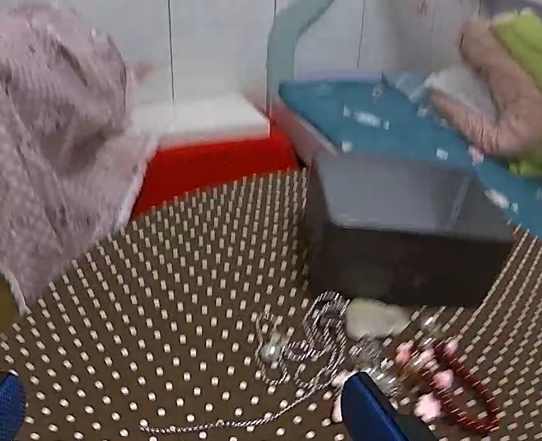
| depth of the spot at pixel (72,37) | 36 inches. |
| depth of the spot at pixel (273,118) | 61 inches. |
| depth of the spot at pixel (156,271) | 11 inches. |
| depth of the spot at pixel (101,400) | 7 inches. |
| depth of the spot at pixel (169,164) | 47 inches. |
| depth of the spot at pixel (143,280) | 11 inches. |
